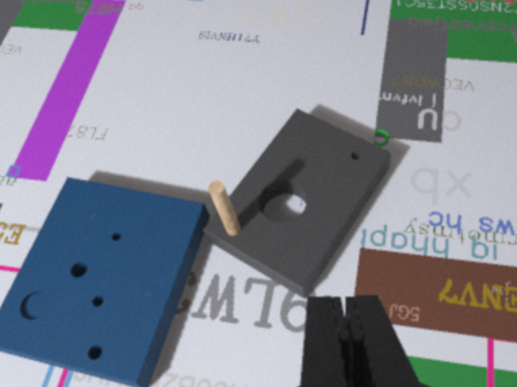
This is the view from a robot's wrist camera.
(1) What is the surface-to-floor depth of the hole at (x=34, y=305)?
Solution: 3 millimetres
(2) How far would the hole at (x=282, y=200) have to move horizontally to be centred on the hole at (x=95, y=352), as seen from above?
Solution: 132 millimetres
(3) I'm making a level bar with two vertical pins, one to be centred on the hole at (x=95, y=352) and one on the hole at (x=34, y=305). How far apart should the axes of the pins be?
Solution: 48 millimetres
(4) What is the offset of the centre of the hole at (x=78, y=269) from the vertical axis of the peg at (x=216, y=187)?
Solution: 92 millimetres
